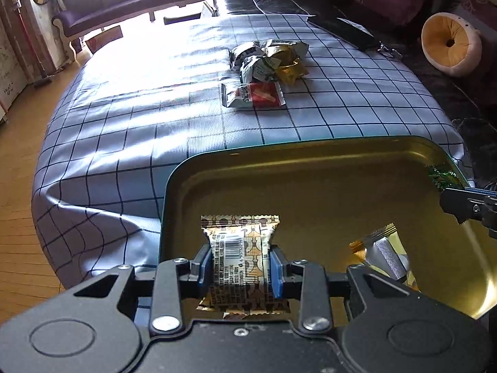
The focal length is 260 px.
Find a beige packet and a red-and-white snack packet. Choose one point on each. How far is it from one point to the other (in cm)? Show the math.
Beige packet: at (239, 240), depth ≈ 14.5 cm
Red-and-white snack packet: at (248, 96), depth ≈ 30.9 cm
Difference across the image ≈ 14.6 cm
Depth difference = 30.9 − 14.5 = 16.4 cm
Total distance = √(difference across the image² + depth difference²) = √(14.6² + 16.4²) = 22.0 cm
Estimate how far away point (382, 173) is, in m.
0.254
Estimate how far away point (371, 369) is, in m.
0.039
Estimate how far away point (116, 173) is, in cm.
26.0
